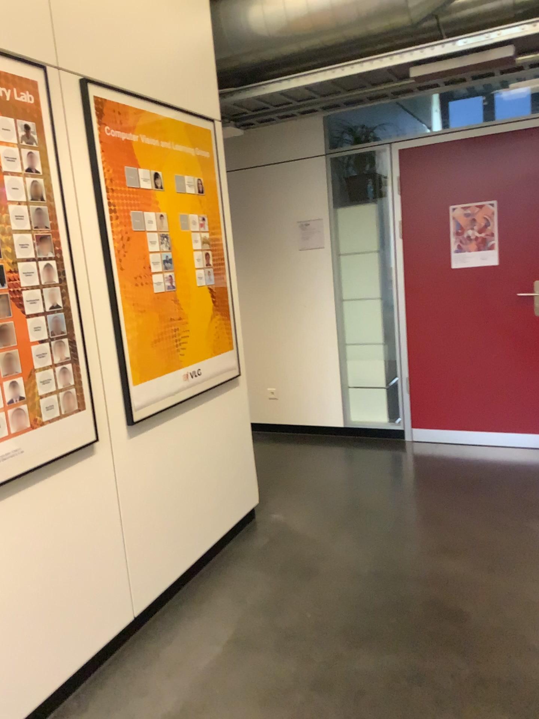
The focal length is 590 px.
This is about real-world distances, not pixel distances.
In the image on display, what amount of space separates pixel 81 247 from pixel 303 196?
2.68 m

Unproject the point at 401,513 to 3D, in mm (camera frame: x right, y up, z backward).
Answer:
(729, -889, -3252)

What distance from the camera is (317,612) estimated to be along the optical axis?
96.0 inches

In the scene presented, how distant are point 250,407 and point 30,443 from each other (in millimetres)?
3120

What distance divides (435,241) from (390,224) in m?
0.36

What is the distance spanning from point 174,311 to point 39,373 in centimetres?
81

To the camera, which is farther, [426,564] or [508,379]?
[508,379]

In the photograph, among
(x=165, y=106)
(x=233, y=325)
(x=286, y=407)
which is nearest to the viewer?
(x=165, y=106)

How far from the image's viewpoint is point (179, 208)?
2664mm

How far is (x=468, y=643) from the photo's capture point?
2166 mm

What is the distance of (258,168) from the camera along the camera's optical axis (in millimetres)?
4629

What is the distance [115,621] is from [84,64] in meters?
2.07

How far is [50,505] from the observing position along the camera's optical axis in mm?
1983

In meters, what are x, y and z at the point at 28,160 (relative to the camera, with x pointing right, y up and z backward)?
(-0.76, 0.61, -1.88)

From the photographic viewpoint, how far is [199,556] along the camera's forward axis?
284cm

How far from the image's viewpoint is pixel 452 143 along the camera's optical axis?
398cm

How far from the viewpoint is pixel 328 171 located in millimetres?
4398

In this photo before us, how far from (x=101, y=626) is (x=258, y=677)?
0.61 meters

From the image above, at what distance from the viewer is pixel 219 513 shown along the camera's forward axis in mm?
2990

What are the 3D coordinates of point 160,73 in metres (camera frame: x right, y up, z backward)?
(-0.47, 1.20, -2.56)

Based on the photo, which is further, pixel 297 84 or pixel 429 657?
pixel 297 84

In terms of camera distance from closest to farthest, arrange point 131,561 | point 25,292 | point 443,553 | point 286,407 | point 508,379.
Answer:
1. point 25,292
2. point 131,561
3. point 443,553
4. point 508,379
5. point 286,407

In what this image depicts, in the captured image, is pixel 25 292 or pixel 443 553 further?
pixel 443 553
